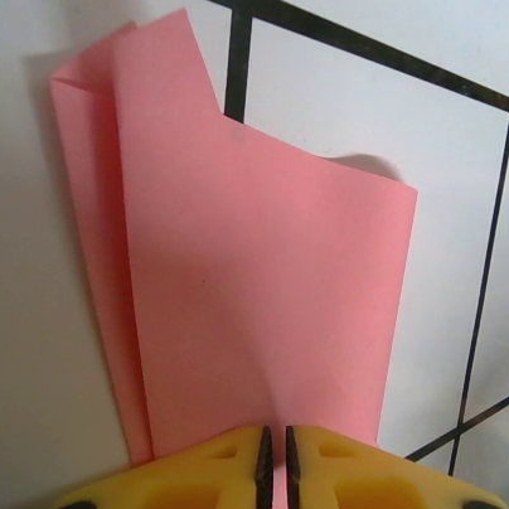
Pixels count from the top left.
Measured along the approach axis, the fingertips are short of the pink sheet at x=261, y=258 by 0.7 cm.
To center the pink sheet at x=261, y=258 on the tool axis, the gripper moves 0.3 cm left and 3.6 cm up.
